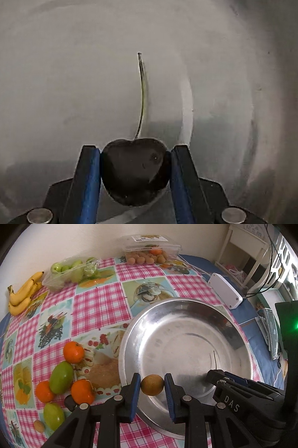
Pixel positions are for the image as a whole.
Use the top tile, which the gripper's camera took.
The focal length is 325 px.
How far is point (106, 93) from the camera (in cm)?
14.7
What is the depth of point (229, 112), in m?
0.134
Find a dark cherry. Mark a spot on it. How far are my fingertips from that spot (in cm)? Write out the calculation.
Where the fingertips would meet: pixel (133, 161), depth ≈ 12.9 cm
Dark cherry: pixel (135, 170), depth ≈ 11.1 cm
Ahead = object depth − fingertip depth = 11.1 − 12.9 = -1.8 cm
Right of the fingertips ≈ 0.1 cm
Down from the fingertips ≈ -0.2 cm
Total distance = √(ahead² + right² + down²) = √((-1.8)² + 0.1² + (-0.2)²) = 1.8 cm
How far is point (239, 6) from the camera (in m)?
0.138
